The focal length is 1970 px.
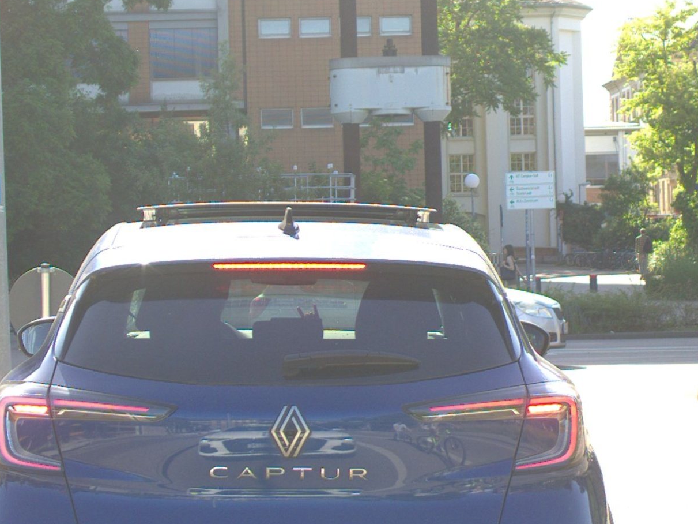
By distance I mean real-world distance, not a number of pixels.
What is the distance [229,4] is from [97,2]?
25.7m

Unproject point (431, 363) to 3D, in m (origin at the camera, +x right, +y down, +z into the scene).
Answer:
(0.21, 0.26, 5.08)

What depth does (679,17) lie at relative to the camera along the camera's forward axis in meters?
78.5

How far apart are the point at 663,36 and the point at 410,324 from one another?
7578cm

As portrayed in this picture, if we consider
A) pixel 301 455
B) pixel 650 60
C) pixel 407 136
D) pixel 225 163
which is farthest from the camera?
pixel 650 60

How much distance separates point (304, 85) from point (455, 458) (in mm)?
74995

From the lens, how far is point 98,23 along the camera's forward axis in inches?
2154

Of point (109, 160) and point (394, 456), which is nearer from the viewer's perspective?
point (394, 456)

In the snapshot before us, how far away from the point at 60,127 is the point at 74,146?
1.92m

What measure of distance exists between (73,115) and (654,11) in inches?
1266

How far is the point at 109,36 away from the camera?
5492 cm

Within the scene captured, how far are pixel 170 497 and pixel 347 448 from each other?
1.50ft

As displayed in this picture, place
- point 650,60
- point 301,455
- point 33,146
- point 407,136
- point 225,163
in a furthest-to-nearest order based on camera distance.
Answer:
point 650,60 > point 407,136 > point 33,146 > point 225,163 > point 301,455

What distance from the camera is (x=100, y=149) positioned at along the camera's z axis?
61.3 meters

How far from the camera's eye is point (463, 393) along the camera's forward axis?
4.96 metres

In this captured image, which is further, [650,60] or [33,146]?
[650,60]

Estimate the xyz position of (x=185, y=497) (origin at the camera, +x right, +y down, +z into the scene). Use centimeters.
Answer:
(-41, 58, 489)

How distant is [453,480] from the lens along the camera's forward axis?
4891 millimetres

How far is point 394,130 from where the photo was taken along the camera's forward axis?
2648 inches

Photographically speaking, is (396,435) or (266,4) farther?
(266,4)

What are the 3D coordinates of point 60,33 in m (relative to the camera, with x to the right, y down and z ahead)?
(-7.89, -6.19, 54.04)

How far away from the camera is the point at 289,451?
4.81 meters

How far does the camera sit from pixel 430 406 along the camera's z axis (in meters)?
5.00
